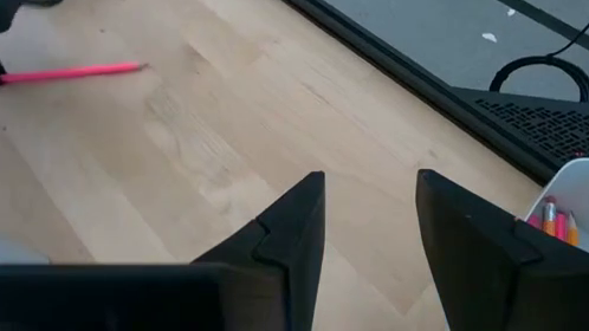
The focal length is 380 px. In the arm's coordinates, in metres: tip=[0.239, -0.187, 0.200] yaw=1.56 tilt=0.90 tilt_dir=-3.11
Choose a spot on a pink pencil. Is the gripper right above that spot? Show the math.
Pink pencil: at (96, 70)
Spot straight below the gripper: (361, 285)
Error right in the picture ≈ -0.271 m
Error up in the picture ≈ 0.207 m
Picture right, in the arm's axes = (cos(yaw), sin(yaw)) = (cos(1.56), sin(1.56)) = (0.011, 1.000)
Picture up, in the arm's axes = (-sin(yaw), cos(yaw)) = (-1.000, 0.011)
Move = error right * picture right + error up * picture up = -0.271 * (0.011, 1.000) + 0.207 * (-1.000, 0.011) = (-0.210, -0.269) m
Target = tip + move = (0.239, -0.187) + (-0.210, -0.269) = (0.029, -0.456) m
Distance to move = sqrt((-0.210)^2 + (-0.269)^2) = 0.341 m
Lined up (within 0.02 m)? 0.341 >= 0.02, so no
